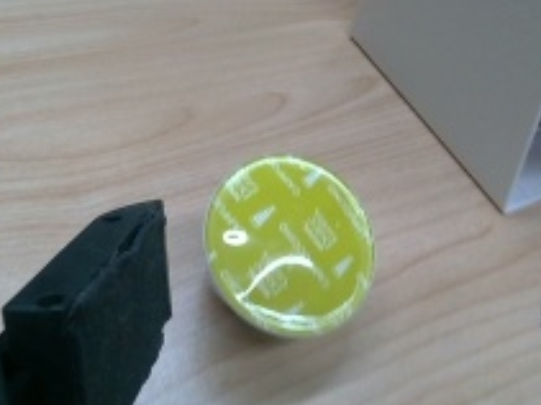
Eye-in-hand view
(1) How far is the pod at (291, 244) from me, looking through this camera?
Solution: Approximately 6.0 in.
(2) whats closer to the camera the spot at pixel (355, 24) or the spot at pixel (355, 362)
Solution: The spot at pixel (355, 362).
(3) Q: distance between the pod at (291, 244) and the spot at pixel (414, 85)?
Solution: Approximately 5.2 in.
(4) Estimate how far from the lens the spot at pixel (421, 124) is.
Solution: Approximately 9.9 in.
